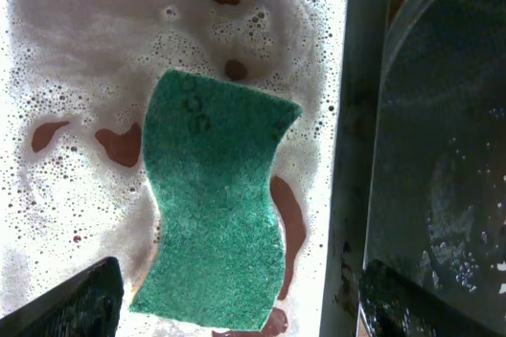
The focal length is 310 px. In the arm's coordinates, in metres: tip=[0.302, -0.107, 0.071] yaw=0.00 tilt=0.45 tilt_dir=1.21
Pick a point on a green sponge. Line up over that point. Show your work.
Green sponge: at (216, 213)
Going straight down, the gripper lands at: (221, 233)
Gap right in the picture ≈ -0.003 m
Gap up in the picture ≈ 0.010 m
Picture right, in the arm's axes = (cos(yaw), sin(yaw)) = (cos(0.00), sin(0.00)) = (1.000, 0.000)
Picture up, in the arm's axes = (-sin(yaw), cos(yaw)) = (0.000, 1.000)
Move = gap right · picture right + gap up · picture up = -0.003 · (1.000, 0.000) + 0.010 · (0.000, 1.000) = (-0.003, 0.010) m
New position = tip + move = (0.302, -0.107) + (-0.003, 0.010) = (0.299, -0.097) m
Length of the move = √((-0.003)² + 0.010²) = 0.010 m
Already lined up (within 0.02 m)? 0.010 < 0.02, so yes
